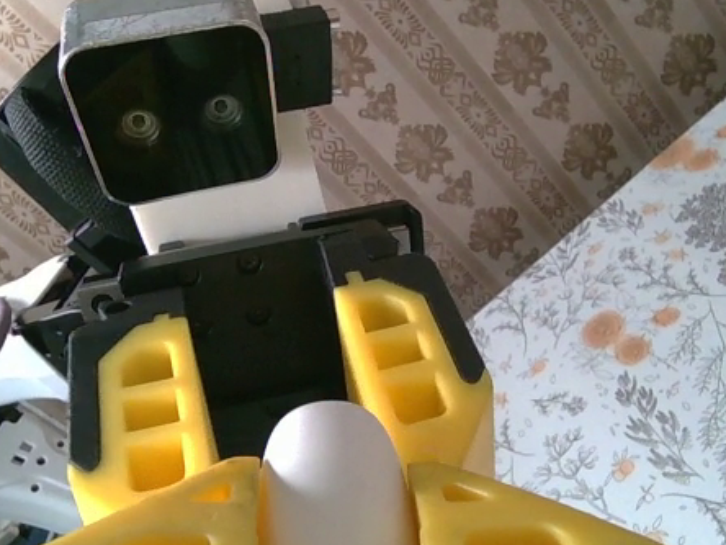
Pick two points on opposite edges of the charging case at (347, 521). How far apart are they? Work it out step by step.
Real size ≈ 1.8 cm
Opposite edges: (264, 521), (414, 521)
Size in the image = 414 - 264 = 150 px
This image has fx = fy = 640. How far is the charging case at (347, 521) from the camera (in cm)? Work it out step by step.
Depth = focal length × real size / size in the image = 640 × 1.8 / 150 = 7.7 cm
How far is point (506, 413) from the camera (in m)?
0.581
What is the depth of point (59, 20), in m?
0.614
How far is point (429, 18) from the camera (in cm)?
65.9
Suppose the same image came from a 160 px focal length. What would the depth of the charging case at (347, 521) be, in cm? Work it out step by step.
Depth = focal length × real size / size in the image = 160 × 1.8 / 150 = 1.9 cm
